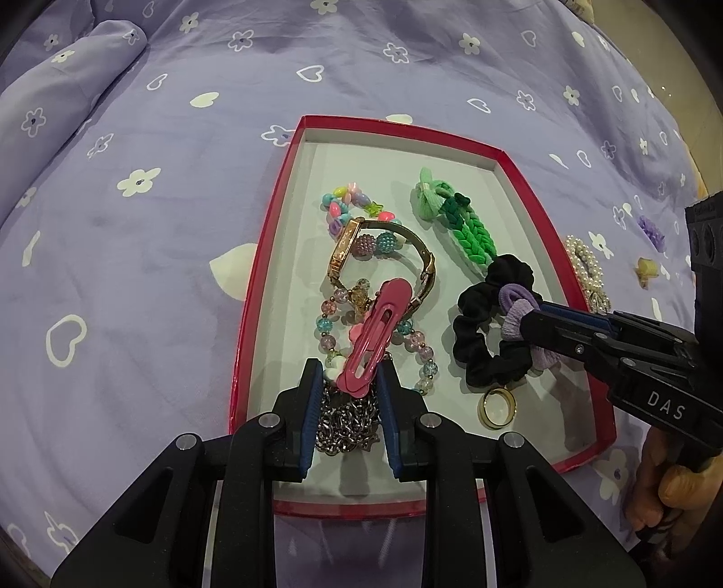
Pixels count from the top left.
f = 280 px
distant one of the red-rimmed tray at <253, 312>, the gold watch at <348, 244>:
The gold watch.
which nearer the spot at <416, 307> or the spot at <411, 201>:
The spot at <416, 307>.
the pink hair clip at <375, 335> depth (from camera):
5.0 inches.
the spot at <519, 226> camera depth:
8.4 inches.
depth margin the spot at <226, 136> over the spot at <207, 383>:
3.8 inches.
farther from camera (the spot at <229, 265> vs the spot at <290, 211>):
The spot at <290, 211>.
